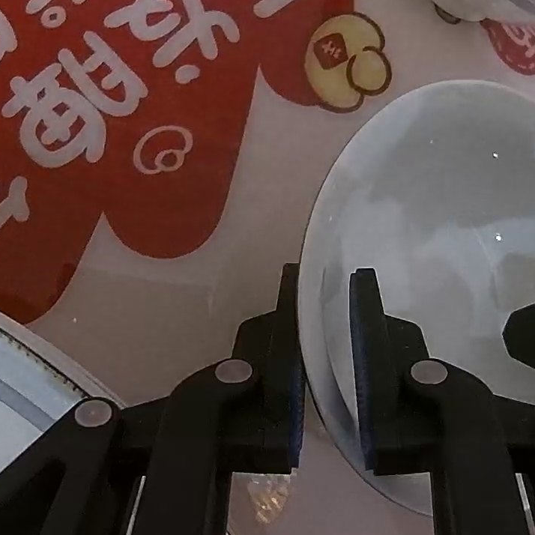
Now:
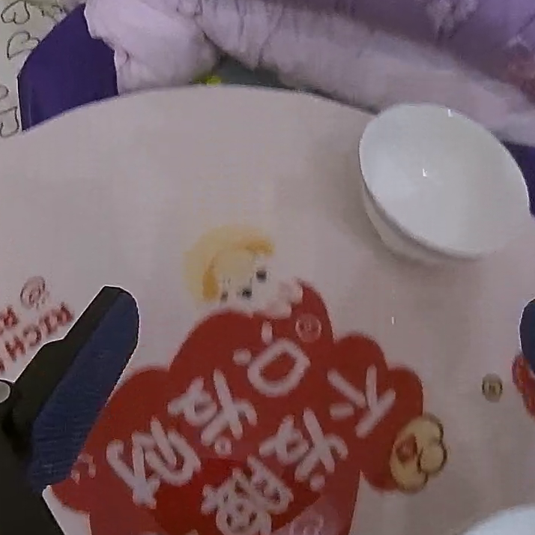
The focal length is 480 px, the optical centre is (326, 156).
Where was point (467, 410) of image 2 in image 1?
[417, 27]
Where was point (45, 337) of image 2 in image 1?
out of view
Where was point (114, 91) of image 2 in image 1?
out of view
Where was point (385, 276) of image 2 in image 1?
out of view
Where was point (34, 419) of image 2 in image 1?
on the gripper
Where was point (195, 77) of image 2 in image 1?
out of view
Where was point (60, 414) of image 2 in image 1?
on the gripper
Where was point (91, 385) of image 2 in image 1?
on the gripper
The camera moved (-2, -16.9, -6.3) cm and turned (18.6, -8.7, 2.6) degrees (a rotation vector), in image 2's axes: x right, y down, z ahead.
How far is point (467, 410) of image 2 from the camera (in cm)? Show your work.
In image 1: (417, 27)
Lens distortion: too large to triangulate
Depth ~ 29.1 cm
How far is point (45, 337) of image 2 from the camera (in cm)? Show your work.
In image 1: out of view, so can't triangulate
Depth ~ 25.6 cm
